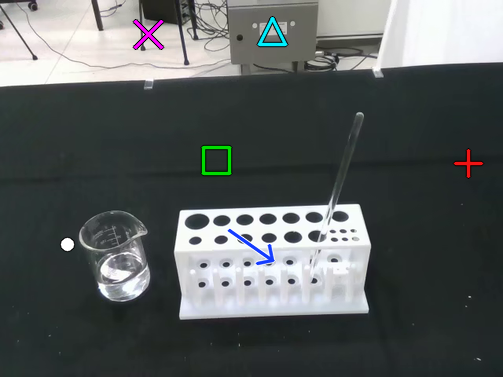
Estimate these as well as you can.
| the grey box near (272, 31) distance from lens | 94.7 in |
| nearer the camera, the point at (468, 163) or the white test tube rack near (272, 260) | the white test tube rack near (272, 260) |
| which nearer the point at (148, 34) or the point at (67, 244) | the point at (67, 244) |
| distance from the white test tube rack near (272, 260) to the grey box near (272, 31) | 80.2 in |
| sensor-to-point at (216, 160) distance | 32.9 in |
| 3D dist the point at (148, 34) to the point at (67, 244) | 105.2 in |
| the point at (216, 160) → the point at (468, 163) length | 16.7 in |
